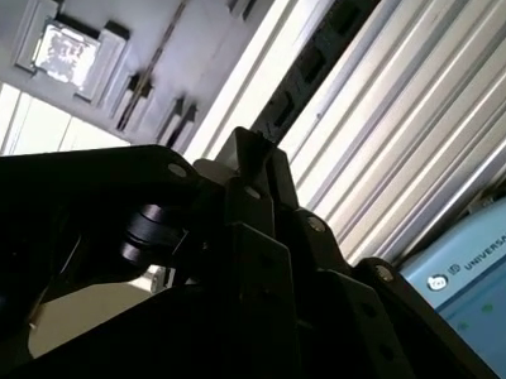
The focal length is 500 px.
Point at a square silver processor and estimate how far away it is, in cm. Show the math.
Pixel: (67, 52)
Edge pixels: (38, 43), (92, 65)
Size in the image = √((92 - 38)² + (65 - 43)²) = 58 px
Physical size ≈ 3.7 cm
Distance from the camera = focal length · physical size / size in the image = 500 · 3.7 / 58 = 31.9 cm
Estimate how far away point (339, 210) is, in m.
0.42
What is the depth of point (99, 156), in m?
0.10
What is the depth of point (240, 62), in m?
0.35
